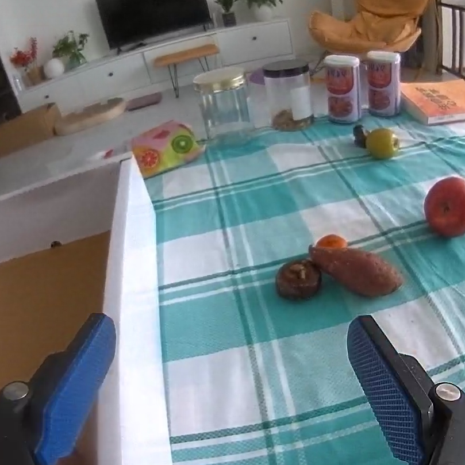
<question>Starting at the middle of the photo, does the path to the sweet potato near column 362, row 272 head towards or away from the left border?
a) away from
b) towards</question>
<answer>a</answer>
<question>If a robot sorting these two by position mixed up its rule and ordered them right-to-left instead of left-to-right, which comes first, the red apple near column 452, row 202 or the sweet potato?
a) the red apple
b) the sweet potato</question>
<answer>a</answer>
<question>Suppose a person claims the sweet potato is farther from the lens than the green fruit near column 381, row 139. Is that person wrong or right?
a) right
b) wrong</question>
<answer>b</answer>
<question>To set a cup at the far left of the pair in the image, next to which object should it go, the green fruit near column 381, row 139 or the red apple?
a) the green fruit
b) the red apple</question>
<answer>a</answer>
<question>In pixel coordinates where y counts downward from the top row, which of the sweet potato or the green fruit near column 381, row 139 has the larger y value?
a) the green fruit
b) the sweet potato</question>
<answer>b</answer>
